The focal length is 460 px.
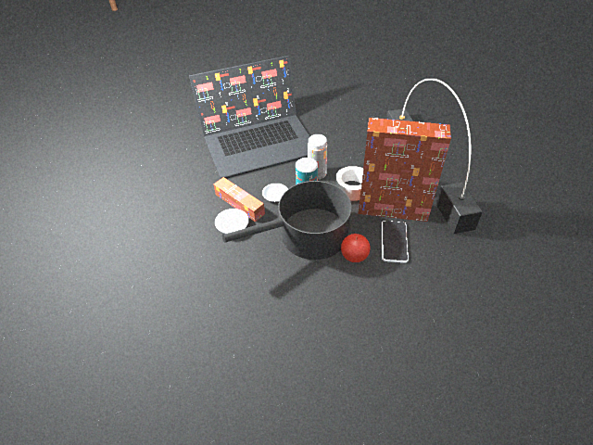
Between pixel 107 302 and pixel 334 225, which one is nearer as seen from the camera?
pixel 107 302

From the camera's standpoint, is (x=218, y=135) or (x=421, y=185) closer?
(x=421, y=185)

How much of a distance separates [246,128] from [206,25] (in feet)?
2.880

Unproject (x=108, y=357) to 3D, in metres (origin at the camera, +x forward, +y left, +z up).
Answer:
(1.098, 0.442, -0.318)

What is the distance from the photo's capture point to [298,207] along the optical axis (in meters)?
1.380

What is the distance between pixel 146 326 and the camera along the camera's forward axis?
115.0 centimetres

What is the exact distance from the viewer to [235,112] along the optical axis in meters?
1.632

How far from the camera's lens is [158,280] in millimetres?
1242

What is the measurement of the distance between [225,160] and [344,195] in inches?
18.42

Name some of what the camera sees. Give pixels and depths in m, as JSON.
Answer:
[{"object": "phone", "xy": [394, 242], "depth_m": 1.301}, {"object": "box", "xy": [402, 168], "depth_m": 1.228}, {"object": "bowl", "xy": [273, 192], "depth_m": 1.453}]

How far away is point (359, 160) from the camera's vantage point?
5.091 feet

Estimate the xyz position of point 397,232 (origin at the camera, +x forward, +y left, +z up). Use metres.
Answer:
(1.326, -0.291, -0.028)

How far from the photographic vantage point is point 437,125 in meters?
1.169

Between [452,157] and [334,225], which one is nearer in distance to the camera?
[334,225]

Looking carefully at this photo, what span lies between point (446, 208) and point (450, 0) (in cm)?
157.2

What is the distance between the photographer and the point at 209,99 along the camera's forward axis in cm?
158.0

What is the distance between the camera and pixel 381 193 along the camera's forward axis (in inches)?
51.54

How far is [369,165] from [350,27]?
1240 millimetres
